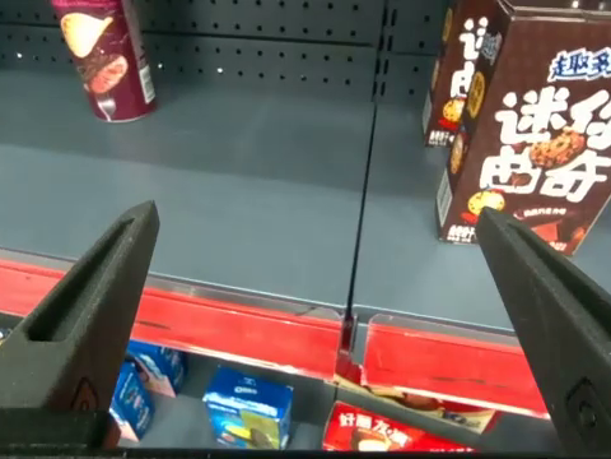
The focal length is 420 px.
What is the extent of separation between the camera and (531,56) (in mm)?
209

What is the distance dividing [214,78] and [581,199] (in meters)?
0.39

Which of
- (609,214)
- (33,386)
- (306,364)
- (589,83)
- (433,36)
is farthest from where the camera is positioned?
(433,36)

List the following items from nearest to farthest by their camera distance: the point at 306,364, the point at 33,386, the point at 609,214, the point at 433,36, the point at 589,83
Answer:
the point at 33,386 < the point at 589,83 < the point at 306,364 < the point at 609,214 < the point at 433,36

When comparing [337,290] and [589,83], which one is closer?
[589,83]

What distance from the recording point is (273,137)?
0.40 meters

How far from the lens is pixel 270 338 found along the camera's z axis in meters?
0.27

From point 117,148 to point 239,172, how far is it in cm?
12.4

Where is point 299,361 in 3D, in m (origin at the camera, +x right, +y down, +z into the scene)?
(-0.004, 0.085, 0.268)

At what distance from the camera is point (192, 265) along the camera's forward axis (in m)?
0.28

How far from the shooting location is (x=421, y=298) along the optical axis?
262 millimetres

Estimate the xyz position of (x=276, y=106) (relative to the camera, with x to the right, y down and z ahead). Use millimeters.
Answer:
(-32, -132, 446)

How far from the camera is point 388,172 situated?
14.27 inches

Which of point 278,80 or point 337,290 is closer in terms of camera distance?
point 337,290

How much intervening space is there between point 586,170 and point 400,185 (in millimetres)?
134

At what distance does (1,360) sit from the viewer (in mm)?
70

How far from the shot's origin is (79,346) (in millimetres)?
75

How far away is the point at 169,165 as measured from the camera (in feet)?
1.20

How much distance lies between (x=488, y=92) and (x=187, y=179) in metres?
0.24

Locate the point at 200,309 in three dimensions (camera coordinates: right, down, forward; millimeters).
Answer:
(-68, 51, 265)

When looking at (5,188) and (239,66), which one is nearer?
(5,188)

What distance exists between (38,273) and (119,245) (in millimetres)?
230

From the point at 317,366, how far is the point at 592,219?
0.20 meters
